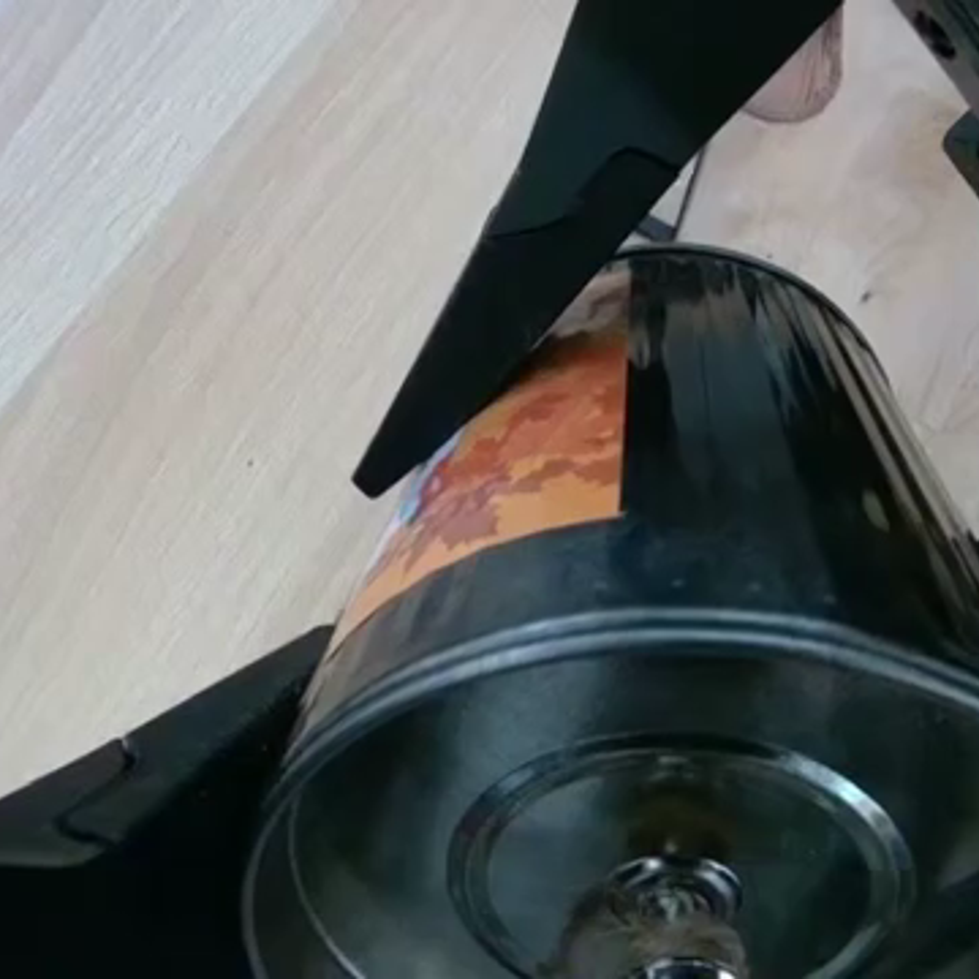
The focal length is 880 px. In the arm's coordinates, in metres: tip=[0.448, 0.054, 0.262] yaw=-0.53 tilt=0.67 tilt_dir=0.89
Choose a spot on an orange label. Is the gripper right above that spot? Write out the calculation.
Orange label: at (507, 466)
Going straight down, the gripper lands at: (651, 653)
Error right in the picture ≈ -0.019 m
Error up in the picture ≈ 0.017 m
Picture right, in the arm's axes = (cos(yaw), sin(yaw)) = (cos(-0.53), sin(-0.53)) = (0.863, -0.506)
Picture up, in the arm's axes = (-sin(yaw), cos(yaw)) = (0.506, 0.863)
Move = error right × picture right + error up × picture up = -0.019 × (0.863, -0.506) + 0.017 × (0.506, 0.863) = (-0.008, 0.024) m
Target = tip + move = (0.448, 0.054) + (-0.008, 0.024) = (0.440, 0.078) m
Distance to move = √((-0.008)² + 0.024²) = 0.025 m
Lined up (within 0.02 m)? 0.025 ≥ 0.02, so no
